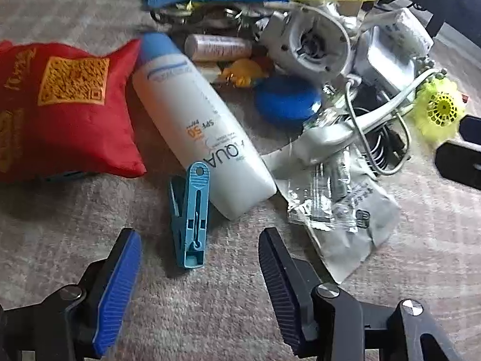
(1) Tell me which of the sachet near (340, 211) and the pouch near (53, 110) sits nearer to the lens. Tell me briefly.
Solution: The pouch is closer to the camera.
(2) To grasp the spray bottle near (201, 125), what opening width is needed? Tell me briefly.
Solution: The spray bottle near (201, 125): about 45 millimetres.
(3) Compute the depth of the clothes peg near (189, 216) in camera coordinates. Tell me briefly.
Solution: Roughly 147 millimetres.
